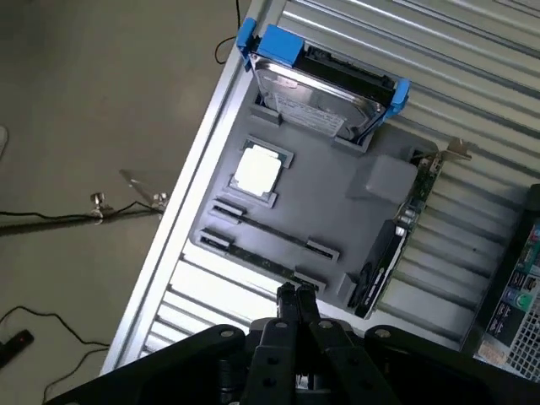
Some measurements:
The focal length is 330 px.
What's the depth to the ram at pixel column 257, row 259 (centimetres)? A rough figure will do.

around 36 cm

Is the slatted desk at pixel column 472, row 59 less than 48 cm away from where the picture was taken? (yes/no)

yes

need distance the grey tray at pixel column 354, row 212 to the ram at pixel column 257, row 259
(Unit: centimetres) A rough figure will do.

around 12 cm

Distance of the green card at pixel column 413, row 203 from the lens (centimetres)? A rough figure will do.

around 29 cm

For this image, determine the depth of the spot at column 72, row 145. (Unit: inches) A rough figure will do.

around 50 in

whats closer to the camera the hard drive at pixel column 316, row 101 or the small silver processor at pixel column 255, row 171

the hard drive

